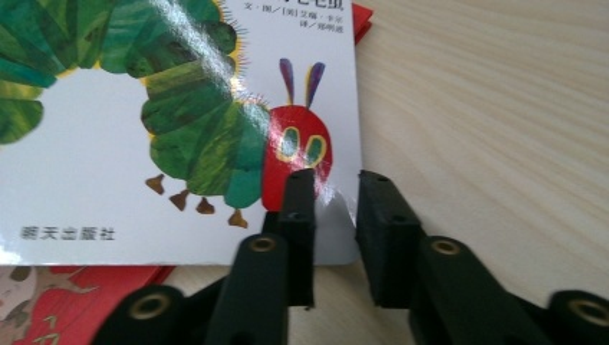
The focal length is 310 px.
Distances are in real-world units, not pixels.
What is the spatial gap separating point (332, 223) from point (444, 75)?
0.10m

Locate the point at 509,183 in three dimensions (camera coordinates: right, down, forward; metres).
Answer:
(0.083, 0.004, 0.125)

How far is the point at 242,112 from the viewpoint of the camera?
0.403ft

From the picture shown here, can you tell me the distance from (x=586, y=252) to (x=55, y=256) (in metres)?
0.18

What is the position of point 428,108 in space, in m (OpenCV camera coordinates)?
(0.058, -0.030, 0.143)

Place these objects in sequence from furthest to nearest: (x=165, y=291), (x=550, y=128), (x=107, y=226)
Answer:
(x=550, y=128) → (x=107, y=226) → (x=165, y=291)

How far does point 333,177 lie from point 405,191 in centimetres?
3.5

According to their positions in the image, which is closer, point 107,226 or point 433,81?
point 107,226

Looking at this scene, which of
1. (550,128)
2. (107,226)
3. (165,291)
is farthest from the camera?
(550,128)

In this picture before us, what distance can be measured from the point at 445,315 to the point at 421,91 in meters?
0.12

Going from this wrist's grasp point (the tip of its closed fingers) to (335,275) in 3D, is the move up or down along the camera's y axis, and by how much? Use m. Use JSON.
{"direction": "down", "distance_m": 0.026}

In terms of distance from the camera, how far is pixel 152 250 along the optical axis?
99 millimetres

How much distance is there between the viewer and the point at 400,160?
13.5 cm

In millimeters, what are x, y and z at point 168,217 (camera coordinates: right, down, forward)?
(-46, 15, 106)

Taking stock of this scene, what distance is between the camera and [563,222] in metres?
0.12

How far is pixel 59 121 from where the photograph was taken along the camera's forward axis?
119 mm

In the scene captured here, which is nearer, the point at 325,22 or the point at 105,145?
the point at 105,145

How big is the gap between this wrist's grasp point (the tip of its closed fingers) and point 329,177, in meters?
0.007

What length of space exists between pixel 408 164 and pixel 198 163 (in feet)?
0.28

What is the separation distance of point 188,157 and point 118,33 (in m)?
0.08

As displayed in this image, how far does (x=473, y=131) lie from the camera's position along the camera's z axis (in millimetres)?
136

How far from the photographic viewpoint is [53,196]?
0.344 feet

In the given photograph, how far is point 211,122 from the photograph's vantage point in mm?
121

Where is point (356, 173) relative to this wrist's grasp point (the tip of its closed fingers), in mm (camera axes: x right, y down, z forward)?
(11, -8, 2)

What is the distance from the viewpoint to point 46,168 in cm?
10.9

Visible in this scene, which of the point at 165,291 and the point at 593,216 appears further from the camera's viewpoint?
the point at 593,216

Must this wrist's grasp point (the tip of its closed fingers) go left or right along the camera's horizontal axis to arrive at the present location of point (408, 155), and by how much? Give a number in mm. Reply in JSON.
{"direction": "right", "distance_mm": 37}
